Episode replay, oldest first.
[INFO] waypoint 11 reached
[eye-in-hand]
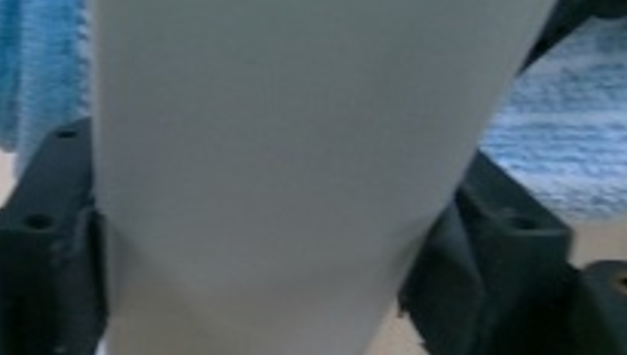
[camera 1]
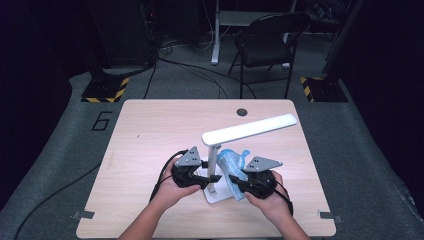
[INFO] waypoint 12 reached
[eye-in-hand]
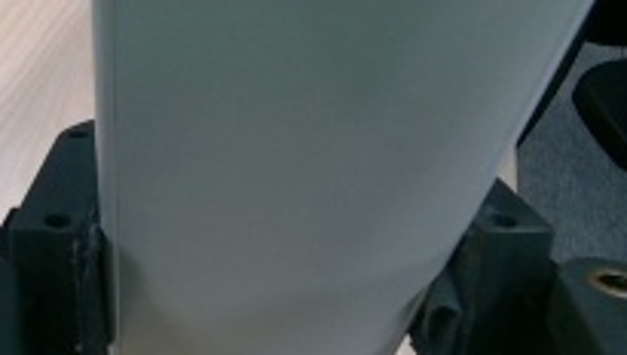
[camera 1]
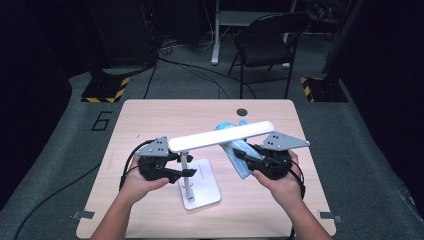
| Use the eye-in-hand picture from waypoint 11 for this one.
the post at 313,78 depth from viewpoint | 6 cm |
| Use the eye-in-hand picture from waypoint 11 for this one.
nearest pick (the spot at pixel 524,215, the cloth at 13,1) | The spot at pixel 524,215 |
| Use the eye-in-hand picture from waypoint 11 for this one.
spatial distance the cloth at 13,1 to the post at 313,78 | 7 cm |
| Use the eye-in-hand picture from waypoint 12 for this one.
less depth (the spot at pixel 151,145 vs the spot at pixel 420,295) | The spot at pixel 151,145 |
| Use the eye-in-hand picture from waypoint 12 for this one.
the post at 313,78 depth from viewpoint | 6 cm |
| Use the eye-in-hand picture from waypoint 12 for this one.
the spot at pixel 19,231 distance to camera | 7 cm |
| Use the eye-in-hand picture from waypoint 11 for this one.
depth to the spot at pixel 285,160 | 7 cm |
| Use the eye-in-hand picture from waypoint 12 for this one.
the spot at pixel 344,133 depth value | 7 cm |
